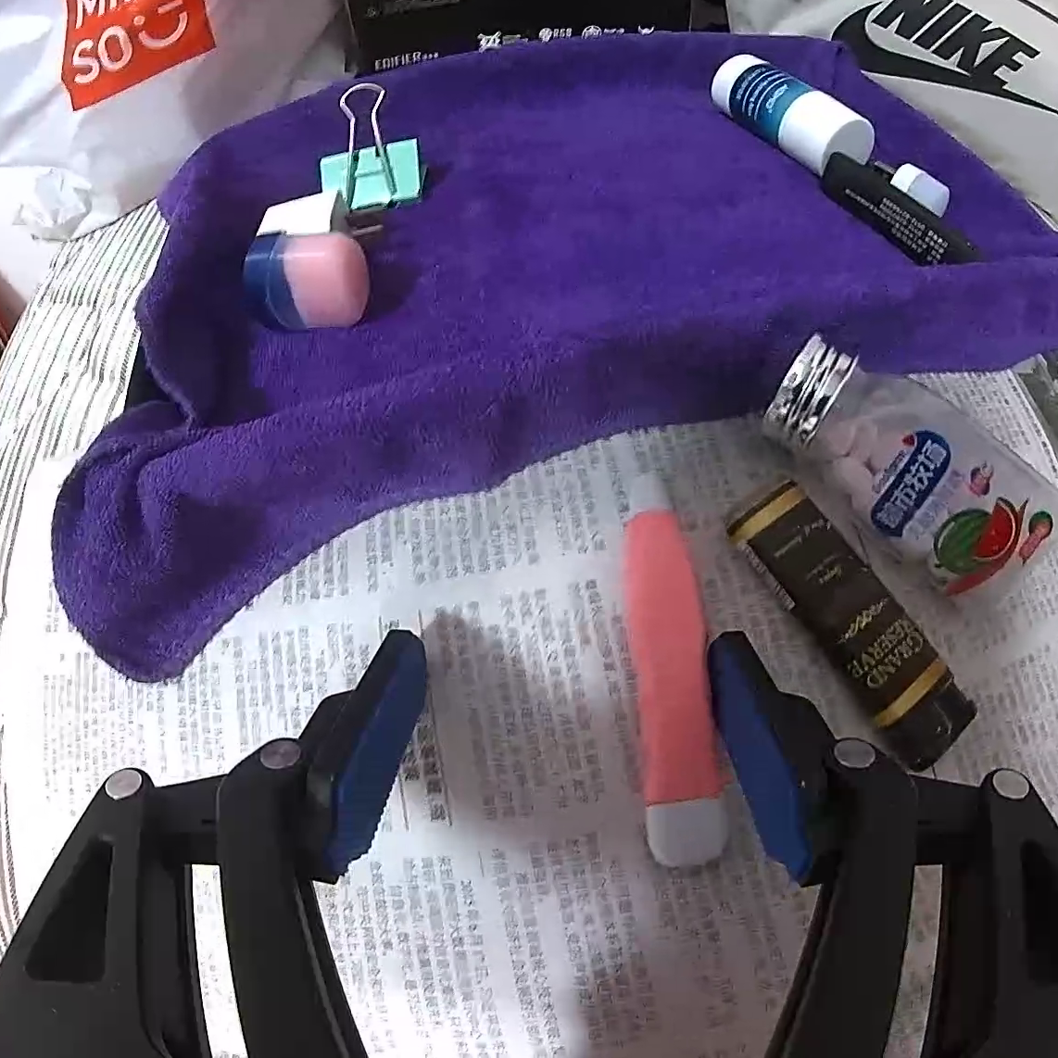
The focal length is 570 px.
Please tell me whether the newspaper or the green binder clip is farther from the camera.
green binder clip
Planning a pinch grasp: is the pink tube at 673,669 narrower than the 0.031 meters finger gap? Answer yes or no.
yes
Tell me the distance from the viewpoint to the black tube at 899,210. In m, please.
0.173
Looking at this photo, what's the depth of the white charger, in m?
0.158
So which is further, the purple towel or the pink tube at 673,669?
purple towel
